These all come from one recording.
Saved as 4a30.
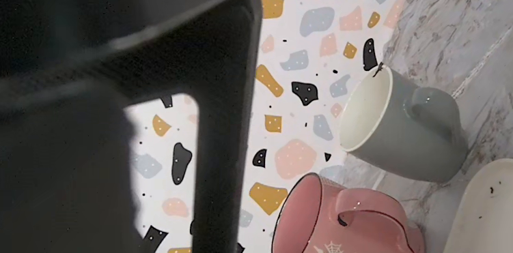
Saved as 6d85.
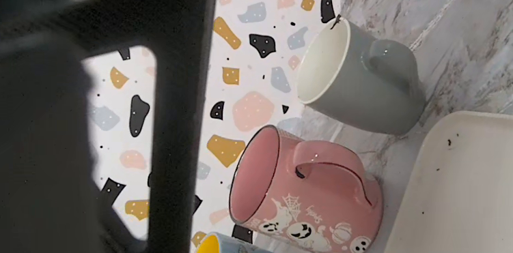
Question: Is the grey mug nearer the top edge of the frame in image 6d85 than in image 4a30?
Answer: Yes.

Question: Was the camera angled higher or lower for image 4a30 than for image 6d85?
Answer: Higher.

